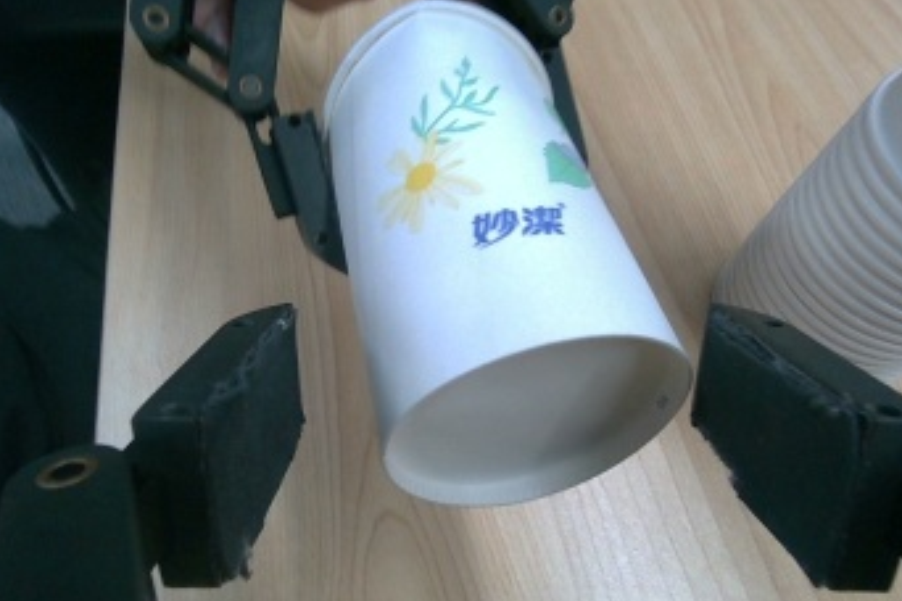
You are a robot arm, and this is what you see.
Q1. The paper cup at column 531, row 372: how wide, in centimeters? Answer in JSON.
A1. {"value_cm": 4.9}

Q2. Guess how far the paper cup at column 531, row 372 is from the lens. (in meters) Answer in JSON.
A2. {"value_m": 0.087}

